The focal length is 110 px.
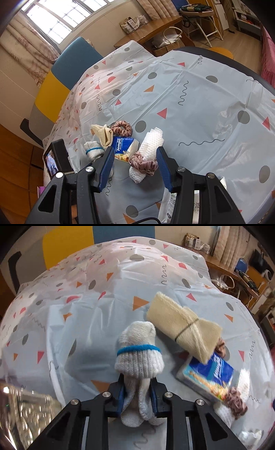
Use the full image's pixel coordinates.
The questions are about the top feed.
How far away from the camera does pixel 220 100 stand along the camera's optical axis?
6.39 inches

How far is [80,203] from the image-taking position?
4.1cm

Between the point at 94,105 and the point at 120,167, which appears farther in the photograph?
the point at 94,105

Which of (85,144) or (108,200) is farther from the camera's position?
(85,144)

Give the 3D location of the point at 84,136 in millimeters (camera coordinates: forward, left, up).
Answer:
(327, 174, -53)

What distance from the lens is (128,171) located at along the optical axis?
216mm

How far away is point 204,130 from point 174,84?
5.64 inches

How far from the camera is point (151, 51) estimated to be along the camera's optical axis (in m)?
0.68

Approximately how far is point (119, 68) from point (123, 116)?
0.977 ft

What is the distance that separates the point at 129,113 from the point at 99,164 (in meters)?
0.22

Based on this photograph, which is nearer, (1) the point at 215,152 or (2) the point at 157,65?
(1) the point at 215,152

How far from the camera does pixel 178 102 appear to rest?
0.22 m

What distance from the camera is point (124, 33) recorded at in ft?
2.81

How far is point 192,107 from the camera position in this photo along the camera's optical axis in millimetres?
198

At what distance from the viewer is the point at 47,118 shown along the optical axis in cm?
77.0

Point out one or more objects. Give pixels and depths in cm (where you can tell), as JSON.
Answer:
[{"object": "patterned tablecloth", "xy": [189, 106], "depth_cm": 20.3}, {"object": "white rolled towel", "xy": [147, 152], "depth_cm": 17.9}, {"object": "plastic wipes packet", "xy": [195, 206]}, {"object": "pink scrunchie", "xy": [143, 166], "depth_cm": 16.6}, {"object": "blue tissue pack", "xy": [124, 146], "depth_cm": 21.9}]

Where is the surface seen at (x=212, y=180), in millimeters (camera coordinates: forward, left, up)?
(55, -59, -46)

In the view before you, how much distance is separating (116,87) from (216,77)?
34.1 cm
